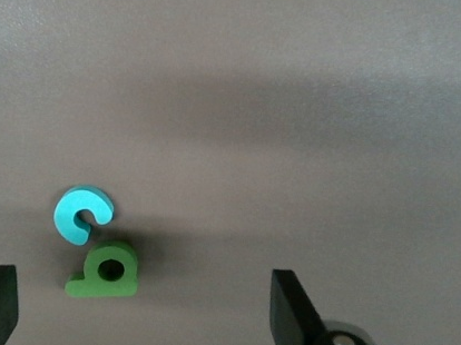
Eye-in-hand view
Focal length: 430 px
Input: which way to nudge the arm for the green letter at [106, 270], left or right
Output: Left
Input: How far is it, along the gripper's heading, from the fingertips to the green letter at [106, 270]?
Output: 0.036 meters
